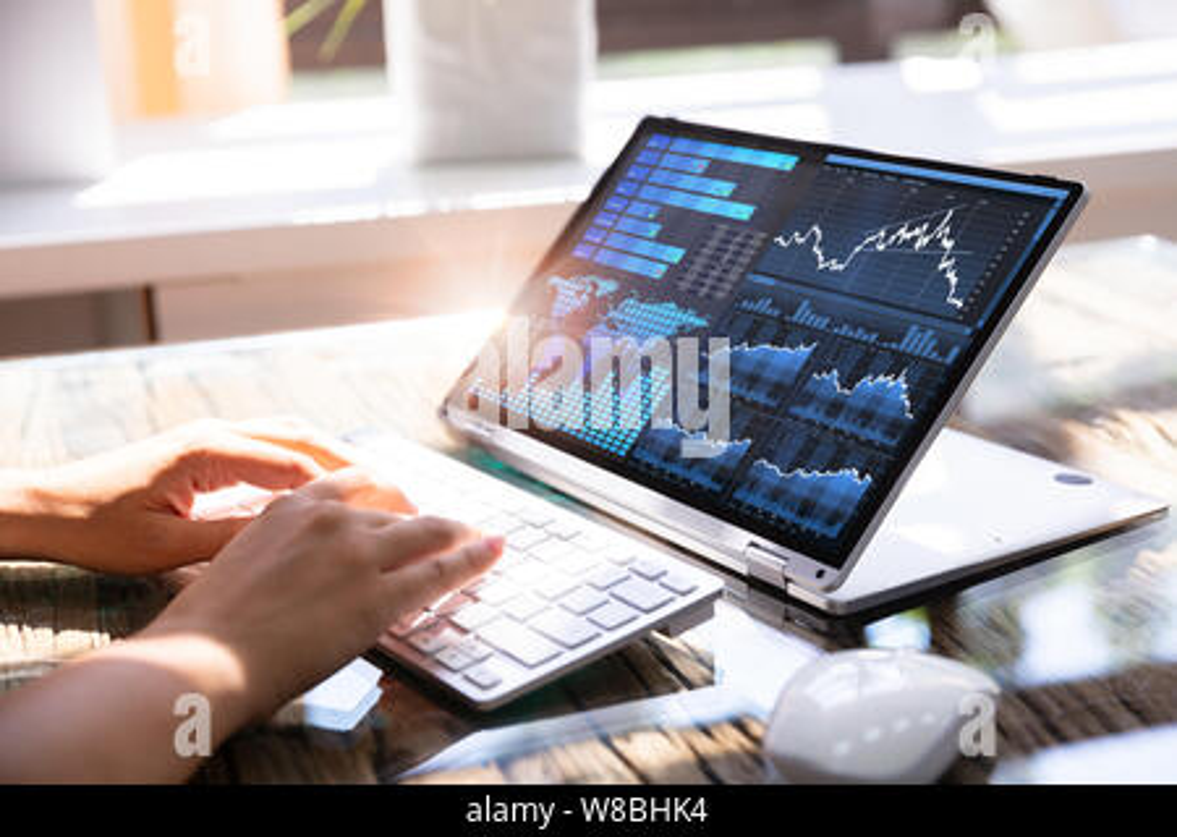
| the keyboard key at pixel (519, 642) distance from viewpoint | 99.5 cm |
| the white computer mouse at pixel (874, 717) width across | 5.3 cm |
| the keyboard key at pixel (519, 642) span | 3.6 cm |
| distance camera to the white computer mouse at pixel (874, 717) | 89.2 cm |
